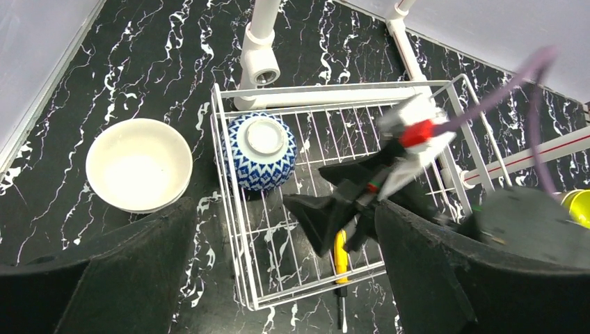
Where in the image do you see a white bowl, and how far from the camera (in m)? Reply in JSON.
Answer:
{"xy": [140, 164], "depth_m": 0.398}

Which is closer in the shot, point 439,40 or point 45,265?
point 45,265

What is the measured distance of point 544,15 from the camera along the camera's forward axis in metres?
0.61

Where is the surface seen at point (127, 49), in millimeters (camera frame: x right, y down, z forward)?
(-259, -194, 477)

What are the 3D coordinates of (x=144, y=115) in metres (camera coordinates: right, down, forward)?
(-0.220, -0.082, 0.452)

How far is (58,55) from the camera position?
0.44m

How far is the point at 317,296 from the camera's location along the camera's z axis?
444 millimetres

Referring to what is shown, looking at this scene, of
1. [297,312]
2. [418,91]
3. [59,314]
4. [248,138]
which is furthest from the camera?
[418,91]

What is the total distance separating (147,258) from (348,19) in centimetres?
66.3

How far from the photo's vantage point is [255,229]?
0.45 meters

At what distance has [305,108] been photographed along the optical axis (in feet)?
1.57

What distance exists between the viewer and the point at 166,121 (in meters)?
0.46

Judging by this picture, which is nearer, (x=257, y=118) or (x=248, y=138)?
(x=248, y=138)

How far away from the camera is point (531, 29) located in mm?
643

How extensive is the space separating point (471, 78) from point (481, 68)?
53 mm

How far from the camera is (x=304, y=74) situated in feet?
1.83

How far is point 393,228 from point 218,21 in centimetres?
53.8

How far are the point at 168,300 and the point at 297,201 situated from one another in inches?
8.10
